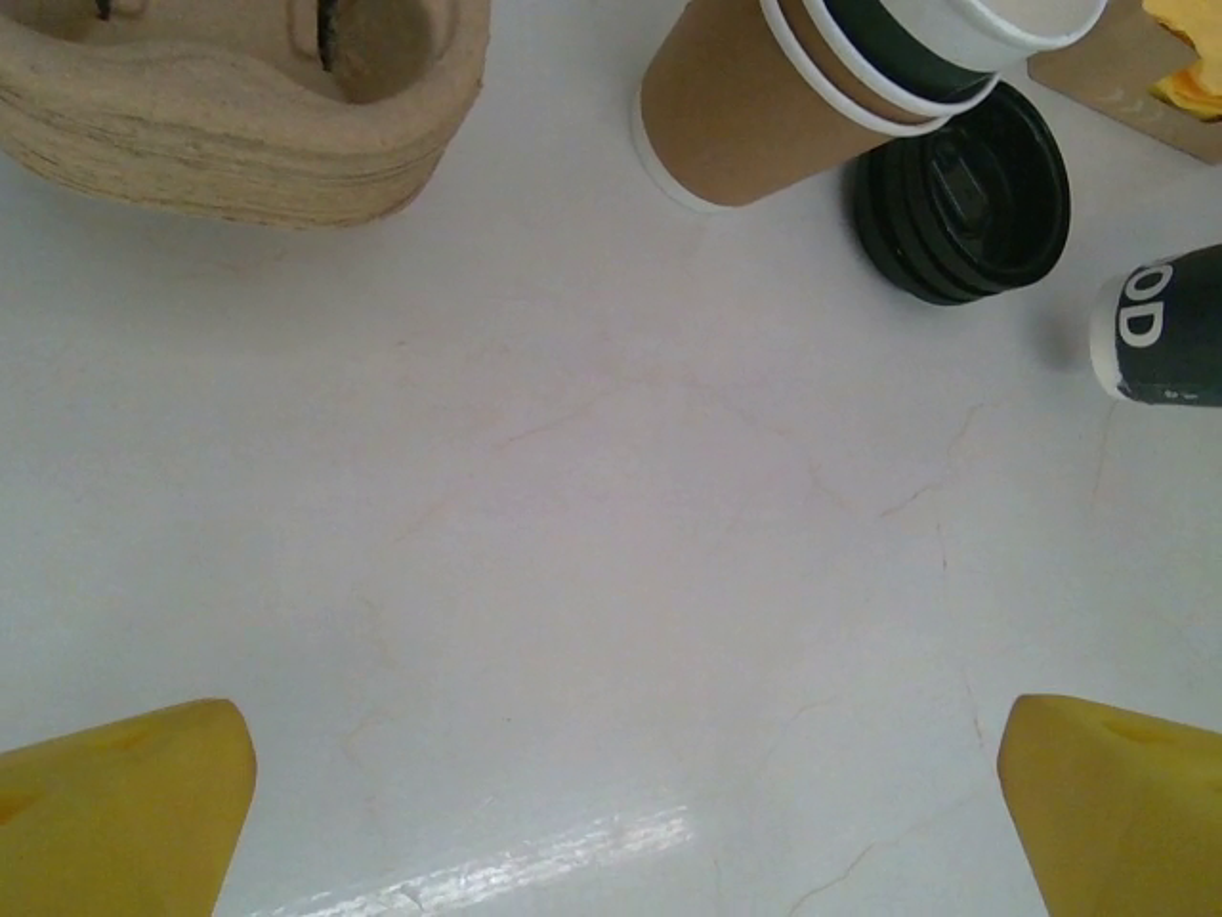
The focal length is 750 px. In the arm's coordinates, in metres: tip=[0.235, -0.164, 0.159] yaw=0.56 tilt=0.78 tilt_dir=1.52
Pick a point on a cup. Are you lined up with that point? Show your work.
Cup: pixel (1156, 319)
Going straight down, the gripper lands at: (378, 651)
Gap right in the picture: about 0.303 m
Gap up in the picture: about 0.128 m
Picture right, in the arm's axes = (cos(yaw), sin(yaw)) = (cos(0.56), sin(0.56)) = (0.847, 0.531)
Picture up, in the arm's axes = (-sin(yaw), cos(yaw)) = (-0.531, 0.847)
Move = gap right * picture right + gap up * picture up = 0.303 * (0.847, 0.531) + 0.128 * (-0.531, 0.847) = (0.189, 0.269) m
New position = tip + move = (0.235, -0.164) + (0.189, 0.269) = (0.424, 0.105) m
Length of the move = sqrt(0.189^2 + 0.269^2) = 0.329 m
Lined up (within 0.02 m)? 0.329 >= 0.02, so no
